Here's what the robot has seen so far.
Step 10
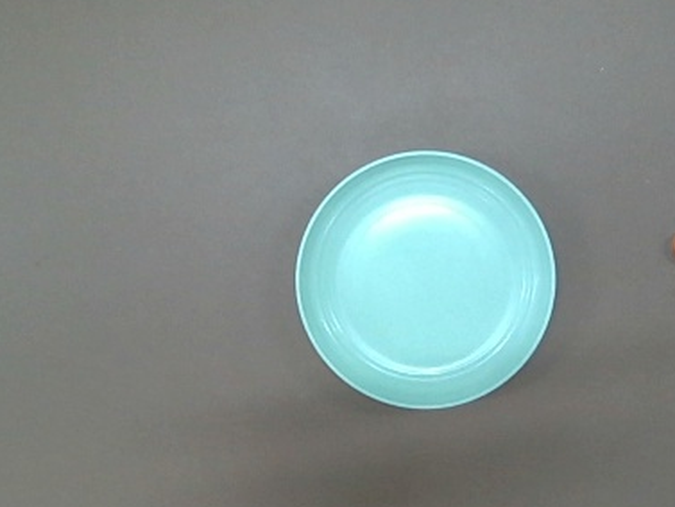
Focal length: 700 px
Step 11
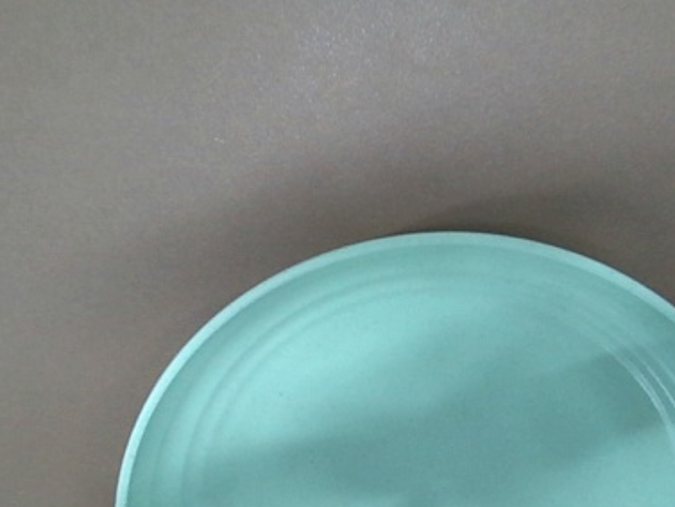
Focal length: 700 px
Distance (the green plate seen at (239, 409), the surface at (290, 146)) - 3 inches
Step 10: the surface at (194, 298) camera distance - 22 inches
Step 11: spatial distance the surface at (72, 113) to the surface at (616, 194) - 6 inches
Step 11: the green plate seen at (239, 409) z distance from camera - 8 inches
